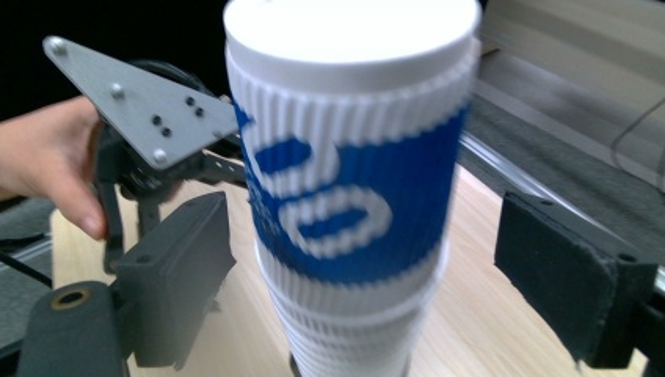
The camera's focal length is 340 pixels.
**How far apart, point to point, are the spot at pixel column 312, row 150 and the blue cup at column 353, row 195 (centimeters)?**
1.5 cm

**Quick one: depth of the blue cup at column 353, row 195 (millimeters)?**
77 mm

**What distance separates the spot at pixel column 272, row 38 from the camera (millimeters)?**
65 mm

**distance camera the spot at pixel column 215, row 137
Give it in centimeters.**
18.2 cm

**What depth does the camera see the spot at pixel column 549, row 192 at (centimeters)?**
133.4 cm

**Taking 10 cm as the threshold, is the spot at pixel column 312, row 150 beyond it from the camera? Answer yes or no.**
No

